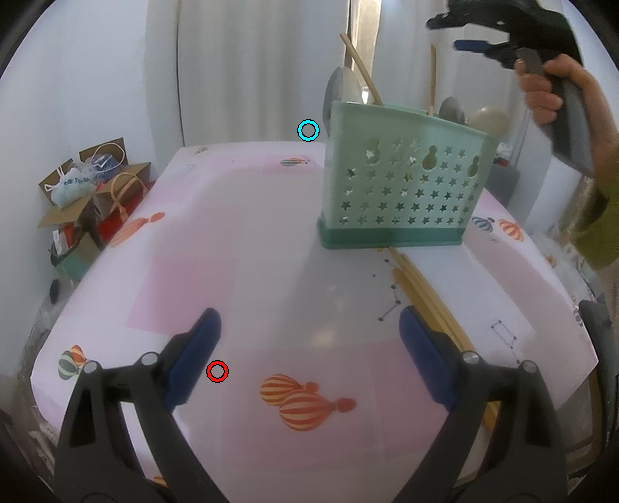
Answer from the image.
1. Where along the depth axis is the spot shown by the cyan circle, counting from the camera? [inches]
about 41.3 in
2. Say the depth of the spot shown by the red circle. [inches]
about 5.3 in
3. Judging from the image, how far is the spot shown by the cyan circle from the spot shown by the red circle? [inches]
about 44.7 in
